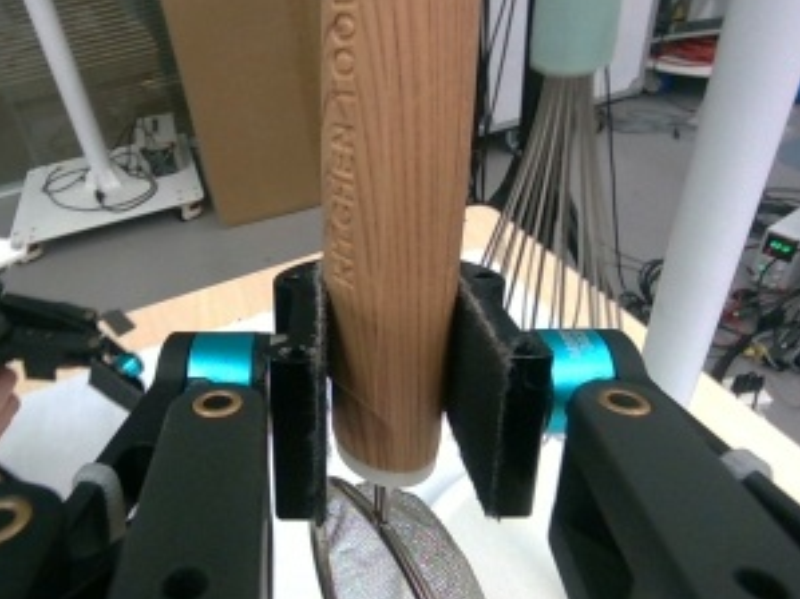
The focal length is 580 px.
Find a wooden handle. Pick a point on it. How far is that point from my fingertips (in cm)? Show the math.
Where the fingertips would meet: pixel (370, 321), depth ≈ 11.2 cm
Wooden handle: pixel (400, 14), depth ≈ 7.7 cm
Ahead = object depth − fingertip depth = 7.7 − 11.2 = -3.5 cm
Right of the fingertips ≈ 0.1 cm
Down from the fingertips ≈ -4.3 cm
Distance = √(ahead² + right² + down²) = √((-3.5)² + 0.1² + (-4.3)²) = 5.5 cm
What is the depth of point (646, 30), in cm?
215.9
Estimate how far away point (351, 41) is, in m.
0.08
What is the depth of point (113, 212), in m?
2.01
